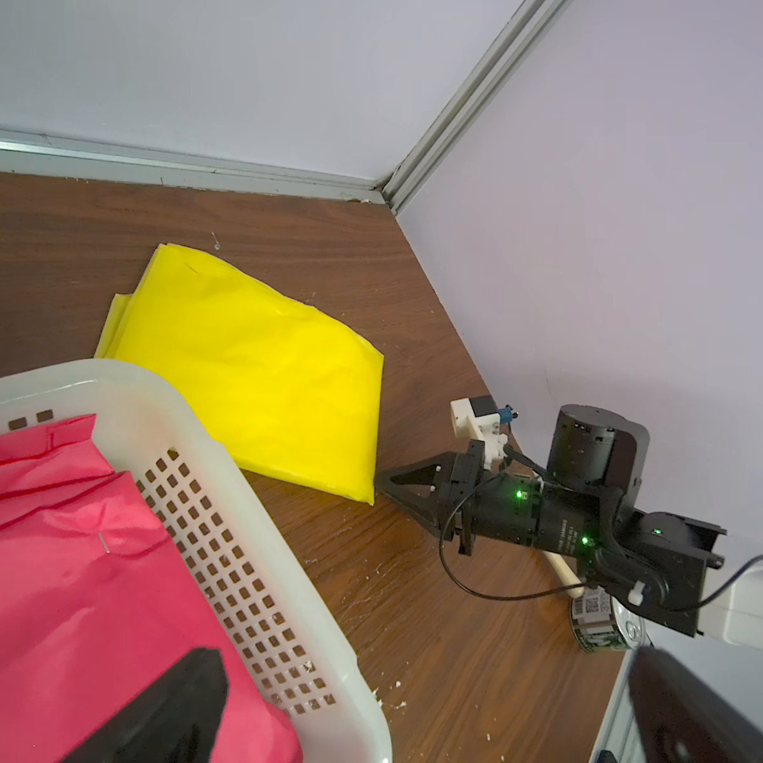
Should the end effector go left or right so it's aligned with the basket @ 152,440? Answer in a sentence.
To line up with the basket @ 152,440, the gripper must shift left.
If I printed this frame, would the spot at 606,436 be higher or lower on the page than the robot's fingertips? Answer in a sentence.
The spot at 606,436 is higher in the frame.
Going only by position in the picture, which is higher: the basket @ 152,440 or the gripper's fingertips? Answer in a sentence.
The basket @ 152,440 is higher in the picture.
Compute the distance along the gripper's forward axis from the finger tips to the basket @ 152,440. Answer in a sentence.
Looking down the gripper's axis, the fingertips are behind the basket @ 152,440 by 13.7 centimeters.
